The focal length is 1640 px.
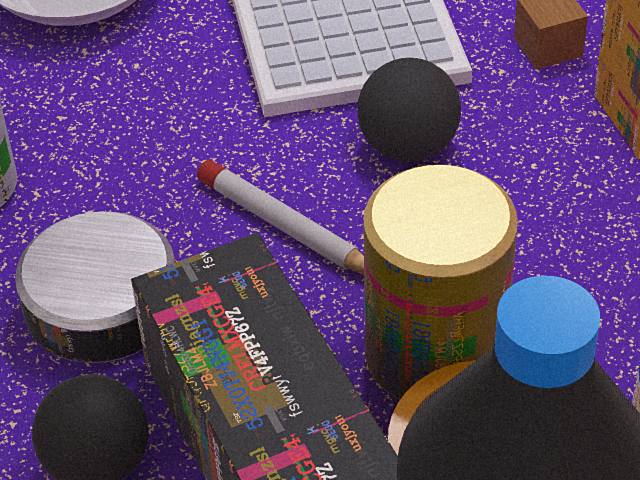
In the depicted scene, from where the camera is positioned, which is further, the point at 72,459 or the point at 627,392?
the point at 627,392

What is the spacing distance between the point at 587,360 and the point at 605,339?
0.398 metres

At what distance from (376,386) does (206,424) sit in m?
0.124

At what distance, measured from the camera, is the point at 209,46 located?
3.417 feet

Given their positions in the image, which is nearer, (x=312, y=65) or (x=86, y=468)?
(x=86, y=468)

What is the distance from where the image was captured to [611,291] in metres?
0.893

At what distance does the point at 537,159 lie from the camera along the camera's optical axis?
0.964 m

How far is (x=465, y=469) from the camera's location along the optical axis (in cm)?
50.7

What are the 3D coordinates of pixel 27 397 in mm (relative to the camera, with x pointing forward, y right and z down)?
(856, -153, 82)

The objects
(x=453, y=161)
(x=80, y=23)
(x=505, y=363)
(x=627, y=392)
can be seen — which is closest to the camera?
(x=505, y=363)

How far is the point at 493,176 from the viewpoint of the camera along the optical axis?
37.62 inches

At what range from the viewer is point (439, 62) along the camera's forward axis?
1.003 meters

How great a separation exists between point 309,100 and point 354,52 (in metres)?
0.045

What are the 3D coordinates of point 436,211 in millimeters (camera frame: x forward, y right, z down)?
(786, 56, -14)

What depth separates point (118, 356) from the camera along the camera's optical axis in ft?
2.834

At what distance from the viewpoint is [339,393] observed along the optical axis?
76.5cm

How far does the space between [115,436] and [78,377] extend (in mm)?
38
